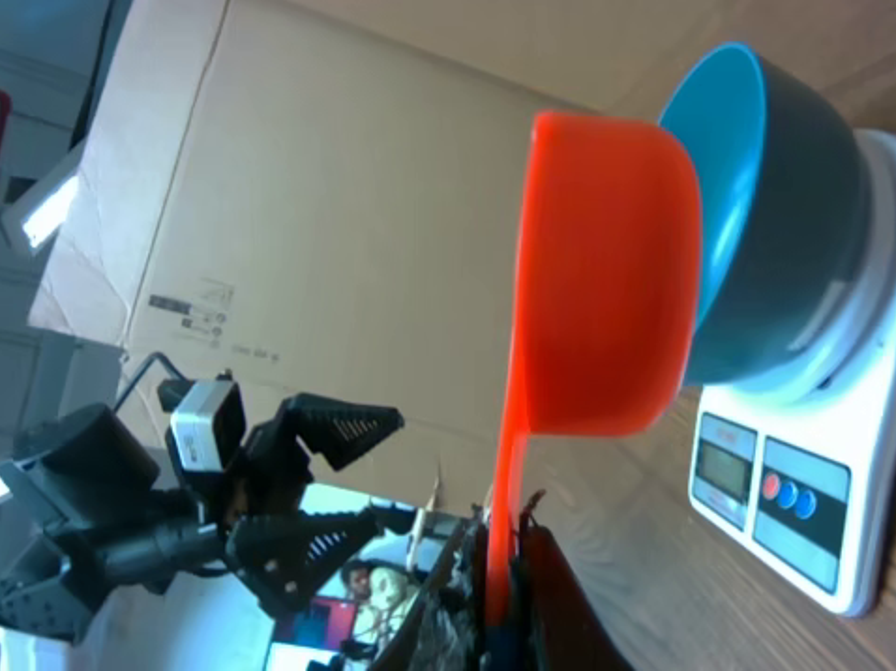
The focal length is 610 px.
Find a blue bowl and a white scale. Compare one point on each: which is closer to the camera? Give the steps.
Blue bowl: at (767, 137), depth ≈ 21.9 cm
White scale: at (799, 435), depth ≈ 28.8 cm
Compare the depths: 21.9 < 28.8
Closer: blue bowl
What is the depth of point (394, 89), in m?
1.033
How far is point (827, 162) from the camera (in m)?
0.231
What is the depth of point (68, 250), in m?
1.100
